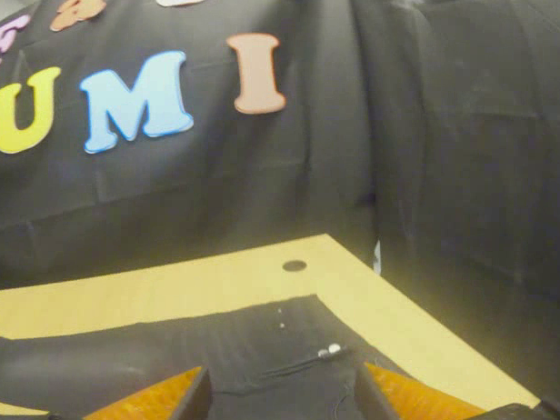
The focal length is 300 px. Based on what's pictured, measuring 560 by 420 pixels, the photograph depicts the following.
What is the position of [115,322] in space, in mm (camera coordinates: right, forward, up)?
(-316, 452, -234)

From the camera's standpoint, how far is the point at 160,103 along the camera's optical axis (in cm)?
73.8

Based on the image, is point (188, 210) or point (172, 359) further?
point (188, 210)

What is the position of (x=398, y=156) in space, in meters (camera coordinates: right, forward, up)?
(0.342, 0.784, 0.181)

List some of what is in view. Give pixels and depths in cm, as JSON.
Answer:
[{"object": "table", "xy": [135, 297], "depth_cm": 55.2}, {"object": "waist", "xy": [282, 355], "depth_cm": 32.5}]

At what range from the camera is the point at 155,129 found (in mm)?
750

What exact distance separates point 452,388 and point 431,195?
0.56 m

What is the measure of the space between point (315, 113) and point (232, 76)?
287mm

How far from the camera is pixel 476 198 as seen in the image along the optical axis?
1.819 ft

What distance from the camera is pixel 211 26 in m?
0.73

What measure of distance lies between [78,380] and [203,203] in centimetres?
64.7

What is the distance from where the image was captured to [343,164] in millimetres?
909

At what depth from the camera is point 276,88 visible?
83.4 cm

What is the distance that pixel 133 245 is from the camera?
799 mm

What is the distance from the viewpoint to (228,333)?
1.267 feet

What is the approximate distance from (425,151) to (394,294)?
0.44m

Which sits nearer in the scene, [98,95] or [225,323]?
[225,323]

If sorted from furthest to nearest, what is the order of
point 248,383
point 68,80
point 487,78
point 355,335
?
point 68,80, point 487,78, point 355,335, point 248,383
